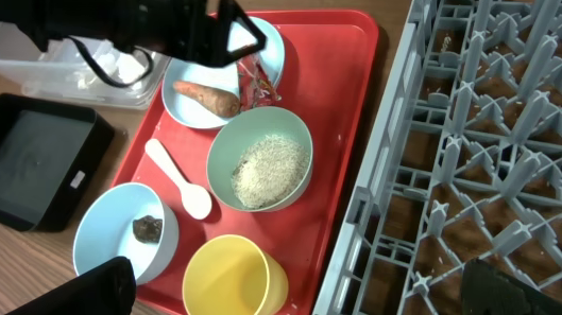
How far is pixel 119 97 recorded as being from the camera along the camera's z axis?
0.532 m

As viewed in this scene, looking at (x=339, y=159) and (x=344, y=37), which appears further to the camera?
(x=344, y=37)

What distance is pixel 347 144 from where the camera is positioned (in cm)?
36.4

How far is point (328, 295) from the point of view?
234 mm

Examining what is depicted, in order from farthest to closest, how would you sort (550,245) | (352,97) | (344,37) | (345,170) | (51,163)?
(51,163) > (344,37) > (352,97) > (345,170) > (550,245)

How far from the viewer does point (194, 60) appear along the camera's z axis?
32.5 cm

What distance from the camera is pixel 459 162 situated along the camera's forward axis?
0.321m

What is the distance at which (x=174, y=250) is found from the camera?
1.298 feet

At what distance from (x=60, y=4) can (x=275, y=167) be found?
0.780 ft

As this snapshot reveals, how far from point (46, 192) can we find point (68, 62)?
0.255 m

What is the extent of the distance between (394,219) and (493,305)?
26.0cm

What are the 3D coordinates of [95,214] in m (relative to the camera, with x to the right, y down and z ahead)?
(-0.215, 0.066, 0.410)

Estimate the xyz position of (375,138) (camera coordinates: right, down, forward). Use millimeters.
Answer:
(75, -15, 268)

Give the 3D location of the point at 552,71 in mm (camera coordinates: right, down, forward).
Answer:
(258, -81, 309)

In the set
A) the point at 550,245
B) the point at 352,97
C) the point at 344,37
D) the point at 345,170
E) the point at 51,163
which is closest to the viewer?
the point at 550,245

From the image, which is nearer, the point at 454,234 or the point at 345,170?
the point at 454,234

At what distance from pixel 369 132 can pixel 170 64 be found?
0.305 m

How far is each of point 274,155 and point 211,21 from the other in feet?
0.507

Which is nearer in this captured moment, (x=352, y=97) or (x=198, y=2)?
(x=198, y=2)

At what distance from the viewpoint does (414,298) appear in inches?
11.67

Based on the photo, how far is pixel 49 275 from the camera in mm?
456

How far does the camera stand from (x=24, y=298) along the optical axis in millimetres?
453

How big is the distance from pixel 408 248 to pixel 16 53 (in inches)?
28.30
